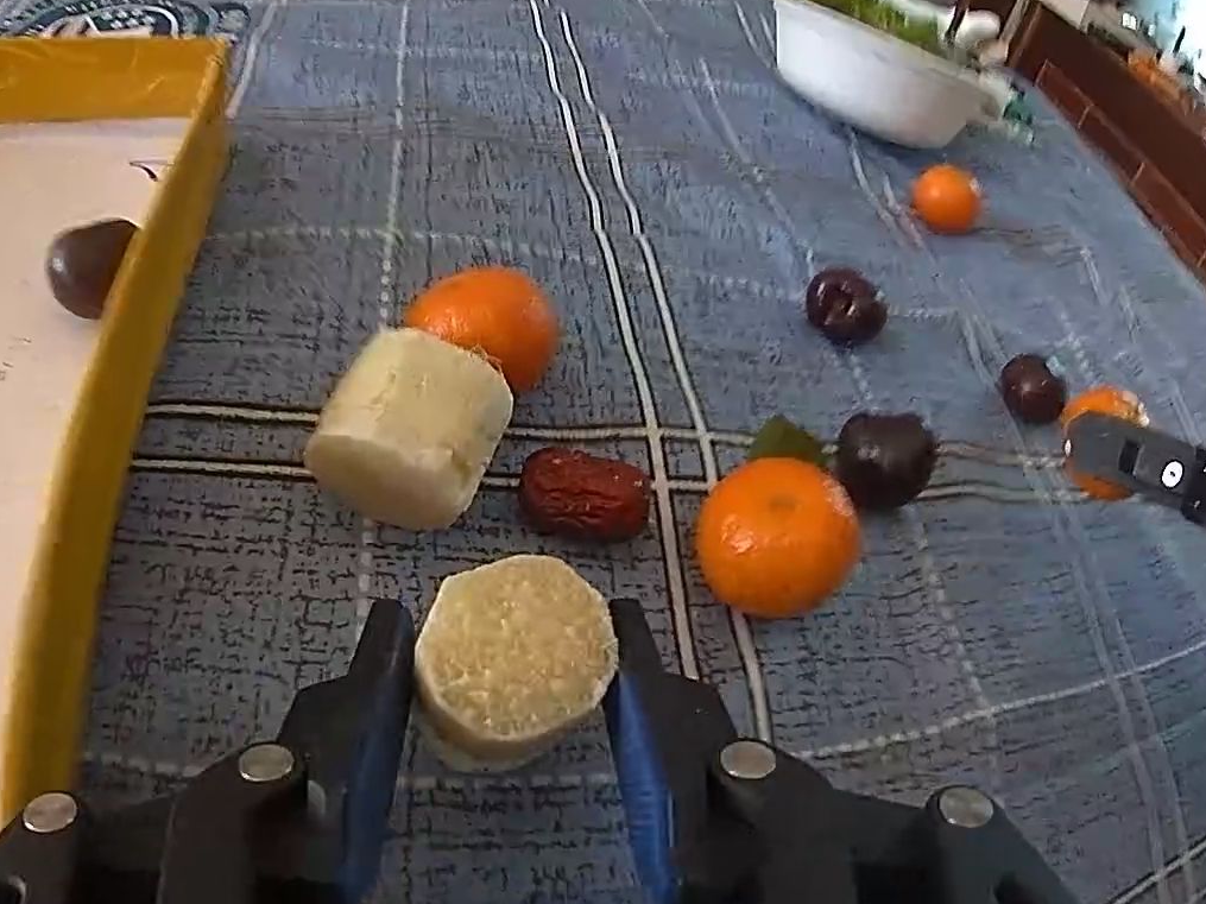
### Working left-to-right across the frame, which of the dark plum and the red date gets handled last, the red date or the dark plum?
the red date

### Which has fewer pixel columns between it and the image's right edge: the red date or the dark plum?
the red date

